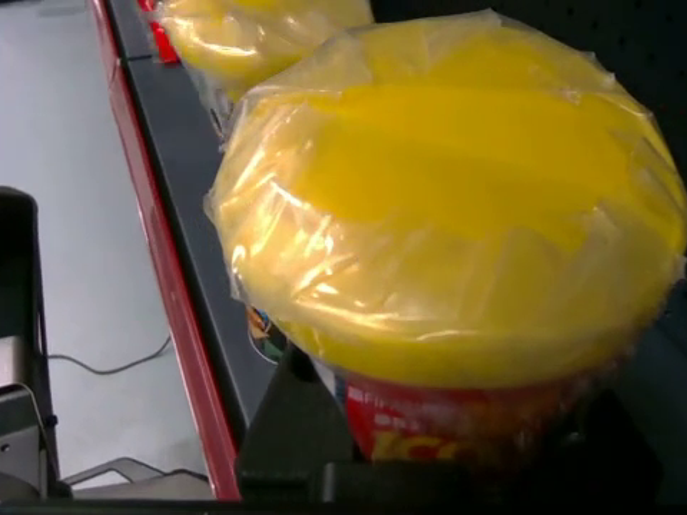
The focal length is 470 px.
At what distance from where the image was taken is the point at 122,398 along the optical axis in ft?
4.033

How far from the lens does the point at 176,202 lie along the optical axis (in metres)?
0.390

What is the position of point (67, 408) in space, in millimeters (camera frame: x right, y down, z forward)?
(-687, 379, 1227)

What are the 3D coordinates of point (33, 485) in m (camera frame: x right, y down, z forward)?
(-0.246, 0.182, 0.392)

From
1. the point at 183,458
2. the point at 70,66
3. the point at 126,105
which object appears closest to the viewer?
the point at 126,105

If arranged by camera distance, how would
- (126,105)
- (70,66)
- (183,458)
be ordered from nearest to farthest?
1. (126,105)
2. (183,458)
3. (70,66)

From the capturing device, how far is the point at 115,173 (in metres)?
1.647

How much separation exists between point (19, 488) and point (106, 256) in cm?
118.2

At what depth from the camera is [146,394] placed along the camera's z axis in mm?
1227

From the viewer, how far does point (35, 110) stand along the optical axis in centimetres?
187.3

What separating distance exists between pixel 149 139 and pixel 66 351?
108.1cm

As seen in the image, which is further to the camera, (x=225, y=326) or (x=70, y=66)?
(x=70, y=66)

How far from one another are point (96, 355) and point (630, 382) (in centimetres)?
130.9

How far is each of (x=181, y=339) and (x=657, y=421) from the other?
0.326 metres

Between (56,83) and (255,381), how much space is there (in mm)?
2124

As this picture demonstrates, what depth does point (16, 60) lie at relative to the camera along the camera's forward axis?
6.836 ft

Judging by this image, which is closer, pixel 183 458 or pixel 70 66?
pixel 183 458

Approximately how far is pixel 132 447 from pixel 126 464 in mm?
50

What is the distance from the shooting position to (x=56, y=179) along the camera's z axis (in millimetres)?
1655

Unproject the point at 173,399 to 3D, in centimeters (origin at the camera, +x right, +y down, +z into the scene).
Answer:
(-42.3, 35.9, 121.3)

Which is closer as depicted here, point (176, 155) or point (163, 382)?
point (176, 155)

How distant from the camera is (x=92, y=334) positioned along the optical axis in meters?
1.320

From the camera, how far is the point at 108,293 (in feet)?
4.542
